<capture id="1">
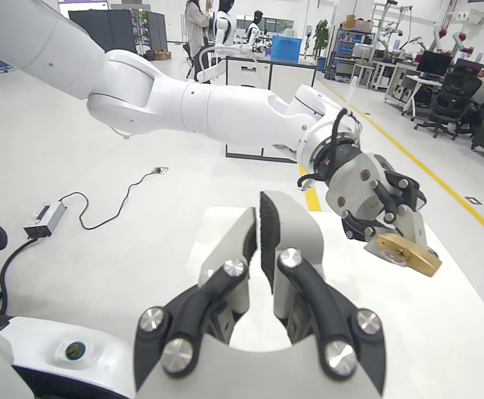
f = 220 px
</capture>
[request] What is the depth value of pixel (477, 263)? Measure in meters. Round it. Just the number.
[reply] 1.3
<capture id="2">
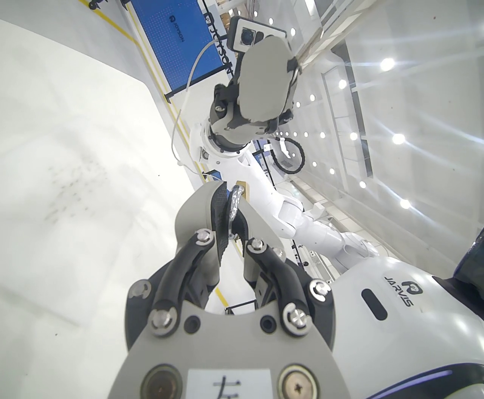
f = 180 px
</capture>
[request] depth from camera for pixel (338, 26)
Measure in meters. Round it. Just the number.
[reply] 5.3
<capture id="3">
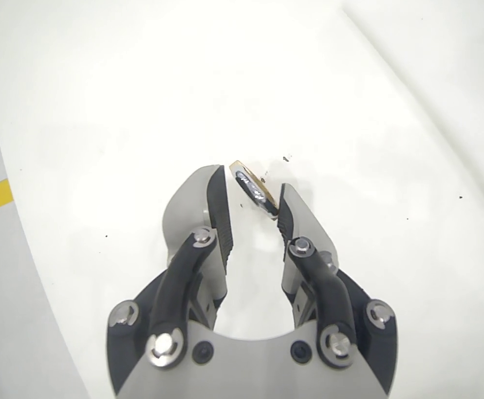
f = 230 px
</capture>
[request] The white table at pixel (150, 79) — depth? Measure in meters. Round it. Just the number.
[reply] 0.2
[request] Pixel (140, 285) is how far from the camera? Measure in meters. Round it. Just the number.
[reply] 0.2
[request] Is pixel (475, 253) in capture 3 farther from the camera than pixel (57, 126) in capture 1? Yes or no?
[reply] No
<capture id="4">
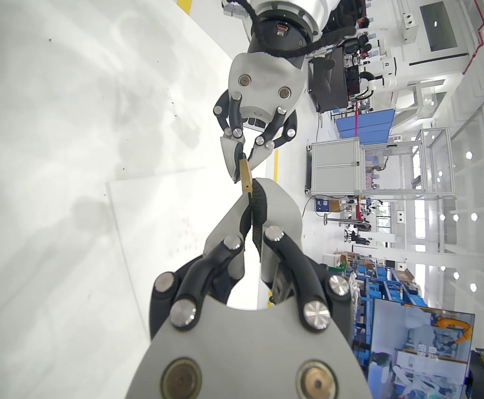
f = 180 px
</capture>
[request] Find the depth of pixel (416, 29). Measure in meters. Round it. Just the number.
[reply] 4.8
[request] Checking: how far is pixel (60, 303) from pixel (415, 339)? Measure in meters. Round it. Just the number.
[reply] 2.5
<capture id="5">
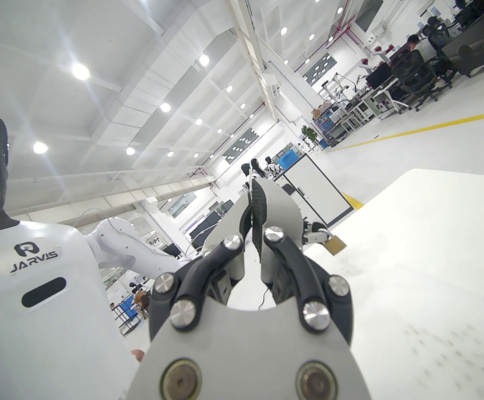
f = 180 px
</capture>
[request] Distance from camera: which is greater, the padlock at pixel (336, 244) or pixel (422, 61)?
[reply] pixel (422, 61)
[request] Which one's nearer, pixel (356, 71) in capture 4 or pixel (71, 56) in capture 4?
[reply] pixel (71, 56) in capture 4
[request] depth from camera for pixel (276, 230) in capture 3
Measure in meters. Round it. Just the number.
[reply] 0.2
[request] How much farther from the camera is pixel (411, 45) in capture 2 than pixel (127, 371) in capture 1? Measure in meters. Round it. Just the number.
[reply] 3.5
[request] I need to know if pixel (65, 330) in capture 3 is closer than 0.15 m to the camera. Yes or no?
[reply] No
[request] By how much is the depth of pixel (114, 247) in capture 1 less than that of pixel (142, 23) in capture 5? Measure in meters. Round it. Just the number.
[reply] 0.9
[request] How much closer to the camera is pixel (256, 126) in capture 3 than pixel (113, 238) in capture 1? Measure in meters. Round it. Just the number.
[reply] 1.2
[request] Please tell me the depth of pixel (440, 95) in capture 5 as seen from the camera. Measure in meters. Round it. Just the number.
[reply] 2.9
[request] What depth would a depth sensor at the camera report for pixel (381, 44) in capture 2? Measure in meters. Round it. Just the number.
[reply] 4.7
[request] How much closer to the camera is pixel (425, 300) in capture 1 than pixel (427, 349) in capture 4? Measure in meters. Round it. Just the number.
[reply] 1.0
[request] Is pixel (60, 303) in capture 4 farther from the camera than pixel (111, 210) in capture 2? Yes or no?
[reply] No
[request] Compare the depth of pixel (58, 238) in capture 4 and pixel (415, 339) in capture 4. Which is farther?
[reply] pixel (415, 339) in capture 4
